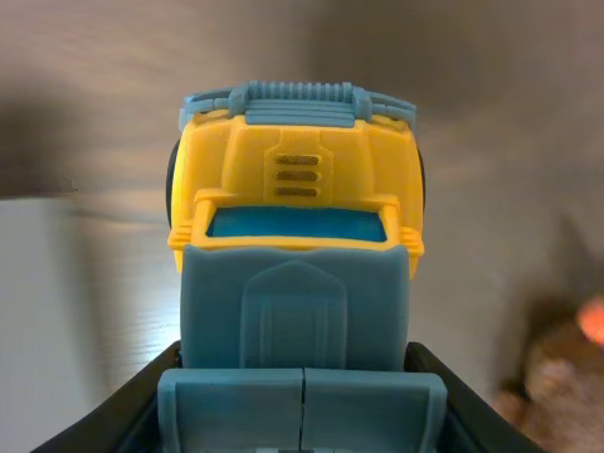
In this image, the depth of the point at <549, 79> is roughly 0.244m.
From where the picture was taken, the point at <227, 419> is about 0.069m away.
In this image, the depth of the point at <432, 282> is roughly 0.254m.
From the viewpoint, the point at <151, 336> is farther than the point at <147, 373> by approximately 0.180m.
Seen from the camera, the point at <131, 101> lies at a depth of 0.248m.
From where the picture was taken, the point at <178, 391> is about 0.068m away.
Taking depth into account, the point at <549, 79> and the point at <147, 373> are 0.269m apart.
